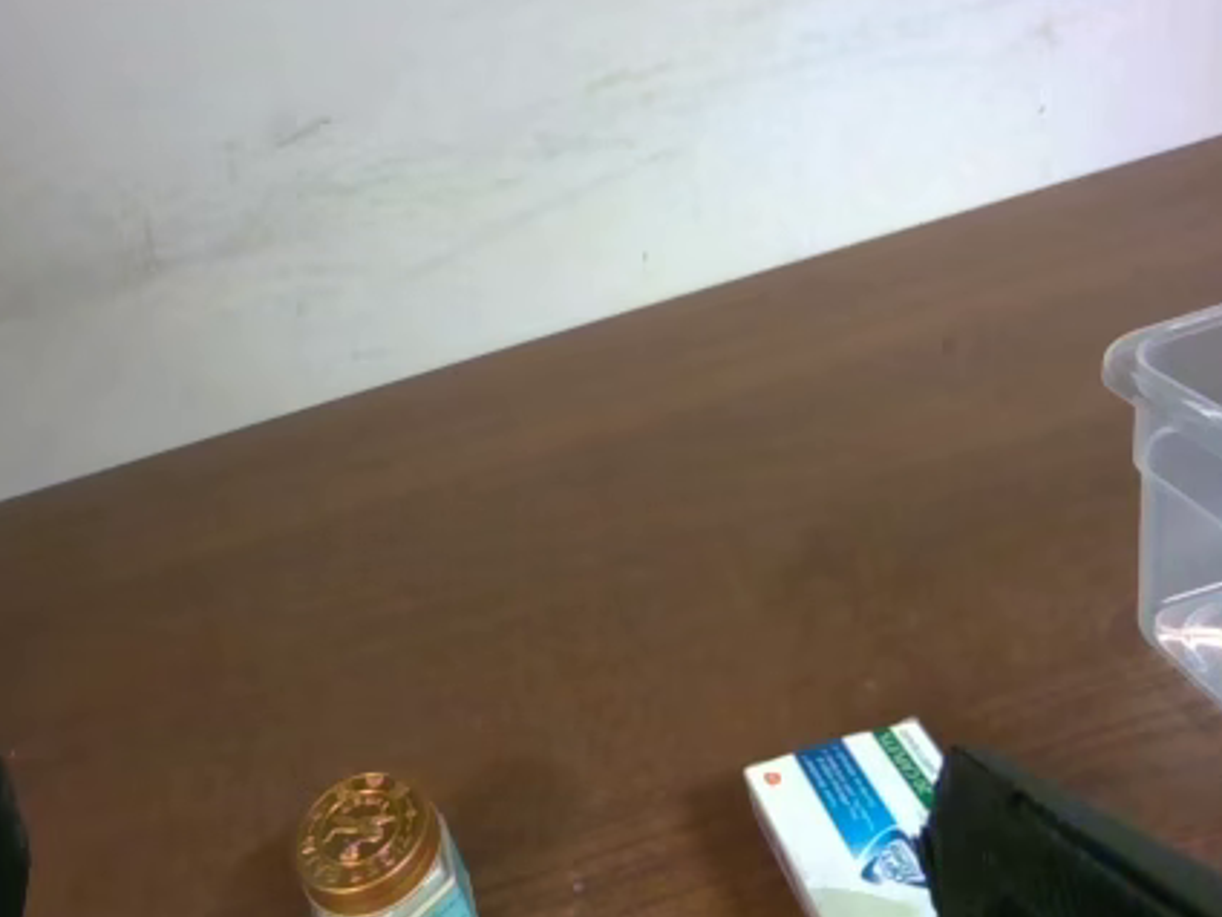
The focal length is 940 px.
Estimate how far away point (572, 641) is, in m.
0.365
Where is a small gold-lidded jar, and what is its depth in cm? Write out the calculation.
Pixel: (381, 869)
Edges: (314, 915), (456, 852)
Size in pixels = √((456 - 314)² + (915 - 852)²) = 155 px
Physical size ≈ 4.0 cm
Depth = focal length × physical size / size in pixels = 940 × 4.0 / 155 = 24.3 cm
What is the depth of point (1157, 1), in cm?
56.5
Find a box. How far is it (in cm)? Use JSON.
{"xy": [843, 797], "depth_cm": 24.6}
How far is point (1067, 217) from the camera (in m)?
0.570
